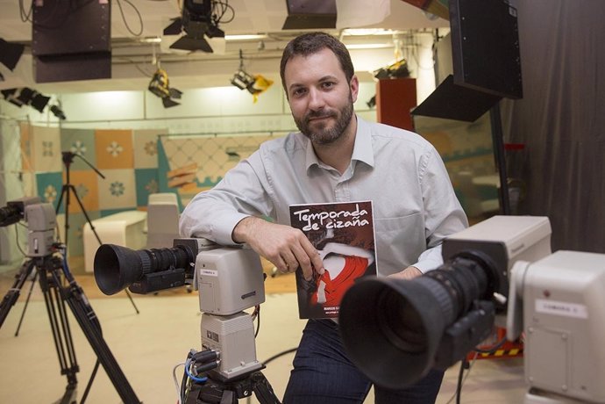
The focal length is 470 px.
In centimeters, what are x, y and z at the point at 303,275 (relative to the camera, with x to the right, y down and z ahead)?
(0, 17, 109)

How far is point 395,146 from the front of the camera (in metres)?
1.30

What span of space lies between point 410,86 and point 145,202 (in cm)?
470

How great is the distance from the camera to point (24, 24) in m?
4.32

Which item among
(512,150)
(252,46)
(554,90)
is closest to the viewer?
(554,90)

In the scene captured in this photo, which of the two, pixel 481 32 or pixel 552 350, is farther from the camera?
pixel 481 32

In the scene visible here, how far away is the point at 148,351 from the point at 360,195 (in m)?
2.49

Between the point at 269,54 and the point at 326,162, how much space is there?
5546mm

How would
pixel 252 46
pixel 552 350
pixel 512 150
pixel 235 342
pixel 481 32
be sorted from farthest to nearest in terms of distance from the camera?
pixel 252 46 > pixel 512 150 > pixel 481 32 > pixel 235 342 > pixel 552 350

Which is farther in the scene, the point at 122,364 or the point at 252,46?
the point at 252,46

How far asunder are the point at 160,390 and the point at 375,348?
2.28m

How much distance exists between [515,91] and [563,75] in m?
0.27

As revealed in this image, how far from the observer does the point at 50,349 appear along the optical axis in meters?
3.31

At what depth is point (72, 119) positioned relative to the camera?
7.89 metres

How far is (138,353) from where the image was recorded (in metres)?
3.18

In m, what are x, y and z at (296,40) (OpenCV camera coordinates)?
(-0.02, -0.44, 1.27)

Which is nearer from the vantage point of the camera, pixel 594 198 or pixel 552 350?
pixel 552 350

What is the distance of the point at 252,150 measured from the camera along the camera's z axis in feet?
23.7

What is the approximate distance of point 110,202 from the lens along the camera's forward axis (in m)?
7.27

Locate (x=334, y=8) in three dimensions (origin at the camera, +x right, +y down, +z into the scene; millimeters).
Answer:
(188, -1138, 2760)

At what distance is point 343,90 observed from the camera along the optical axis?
1278 millimetres

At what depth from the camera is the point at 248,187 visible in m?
1.35

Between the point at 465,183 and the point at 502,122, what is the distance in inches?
16.8
